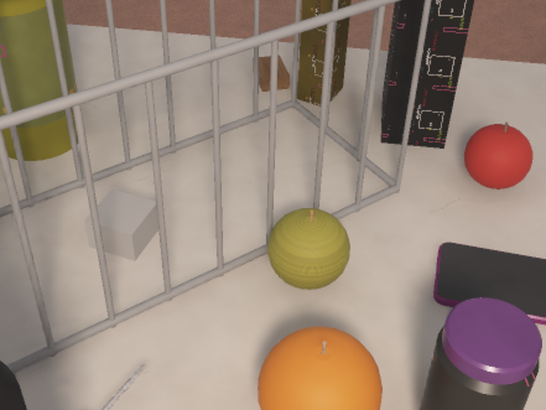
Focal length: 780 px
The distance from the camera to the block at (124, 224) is 65 centimetres.
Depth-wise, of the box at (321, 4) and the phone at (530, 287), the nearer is the phone.
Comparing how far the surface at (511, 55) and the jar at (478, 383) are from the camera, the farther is the surface at (511, 55).
